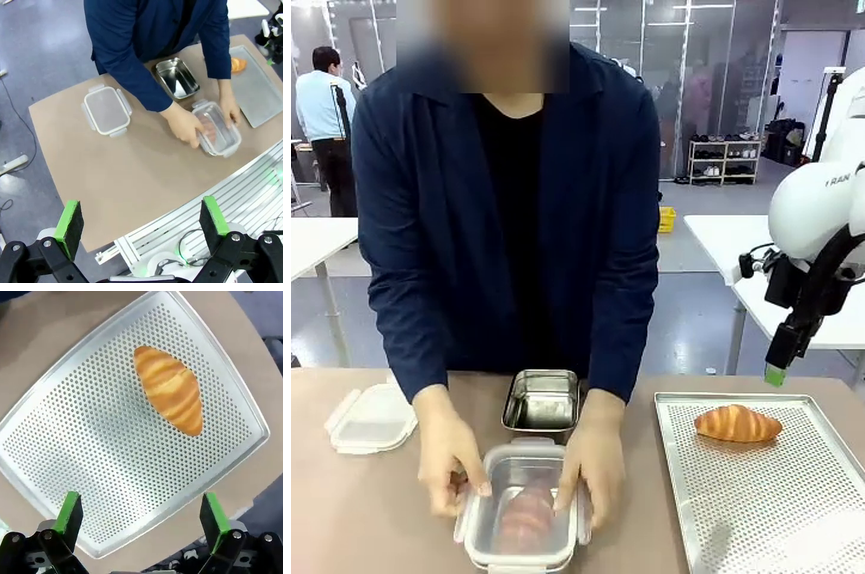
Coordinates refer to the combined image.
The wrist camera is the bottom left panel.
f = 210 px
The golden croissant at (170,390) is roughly 7.0 centimeters across.
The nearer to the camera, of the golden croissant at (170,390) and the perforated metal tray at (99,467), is the golden croissant.
